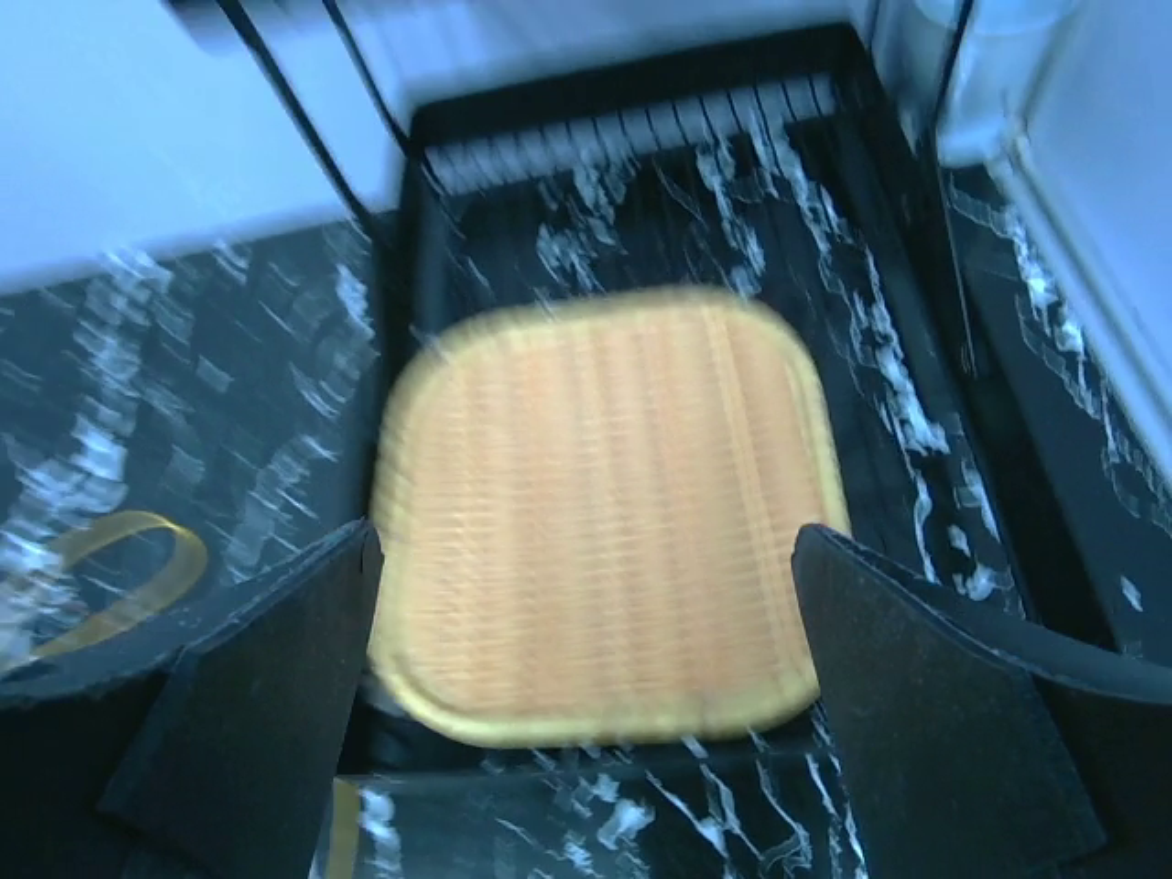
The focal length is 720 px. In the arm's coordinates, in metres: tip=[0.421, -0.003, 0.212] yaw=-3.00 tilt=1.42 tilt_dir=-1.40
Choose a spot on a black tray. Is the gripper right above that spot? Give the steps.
Black tray: pixel (746, 165)
Going straight down, the gripper lands at: (657, 695)
Gap right in the image ≈ 0.071 m
Gap up in the image ≈ 0.352 m
Image right, in the arm's axes = (cos(yaw), sin(yaw)) = (cos(-3.00), sin(-3.00)) = (-0.990, -0.141)
Image up, in the arm's axes = (-sin(yaw), cos(yaw)) = (0.141, -0.990)
Move = gap right * image right + gap up * image up = 0.071 * (-0.990, -0.141) + 0.352 * (0.141, -0.990) = (-0.021, -0.358) m
Goal = tip + move = (0.421, -0.003) + (-0.021, -0.358) = (0.400, -0.361) m
Distance to move = sqrt((-0.021)^2 + (-0.358)^2) = 0.359 m
Lined up (within 0.02 m)? 0.359 >= 0.02, so no
